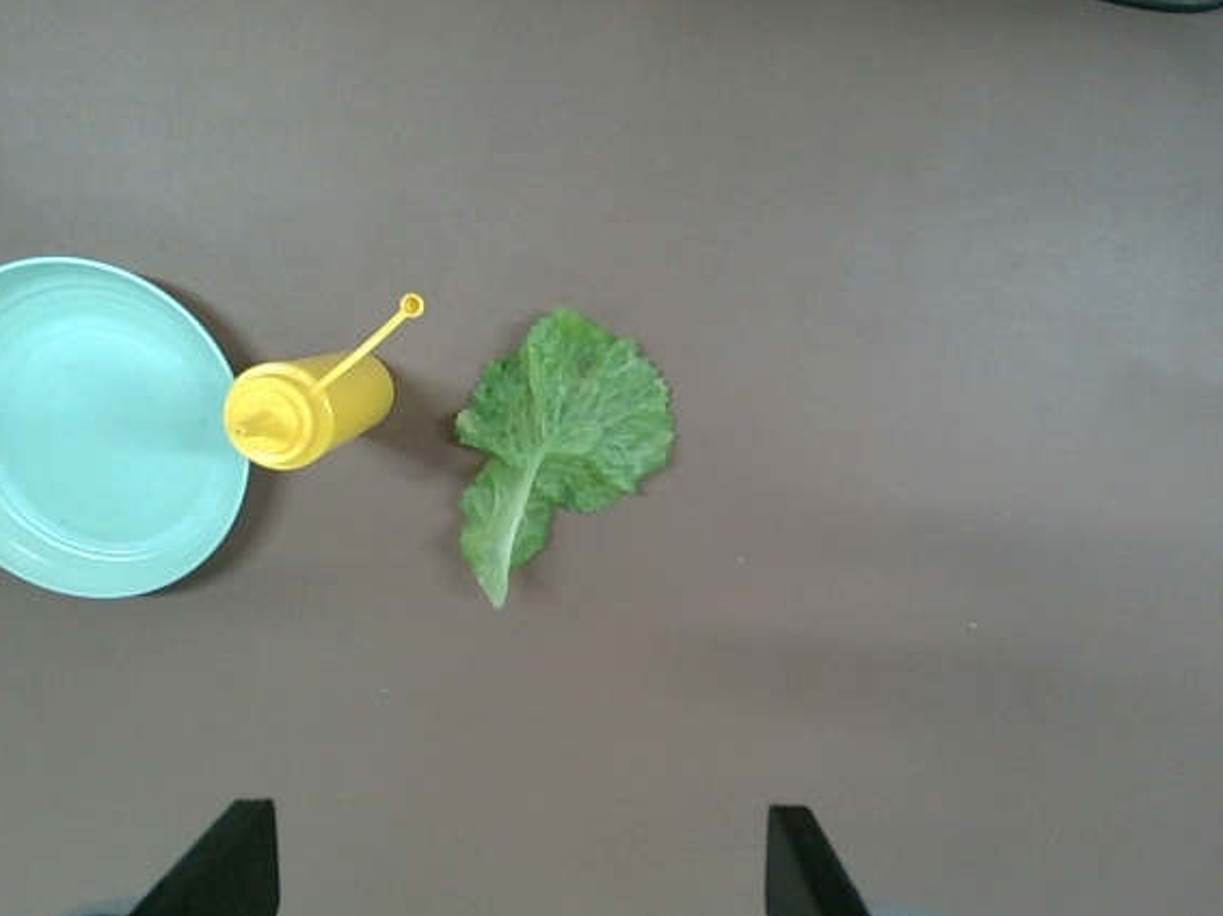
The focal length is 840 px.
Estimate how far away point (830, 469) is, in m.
0.509
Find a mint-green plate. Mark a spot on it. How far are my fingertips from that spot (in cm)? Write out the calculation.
Where the fingertips would meet: at (529, 824), depth ≈ 16.4 cm
Mint-green plate: at (68, 387), depth ≈ 49.4 cm
Ahead = object depth - fingertip depth = 49.4 - 16.4 = 33.0 cm
Right of the fingertips ≈ -29.7 cm
Down from the fingertips ≈ -13.9 cm
Distance = √(ahead² + right² + down²) = √(33.0² + (-29.7)² + (-13.9)²) = 46.5 cm
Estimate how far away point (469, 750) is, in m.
0.556
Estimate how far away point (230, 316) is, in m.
0.490
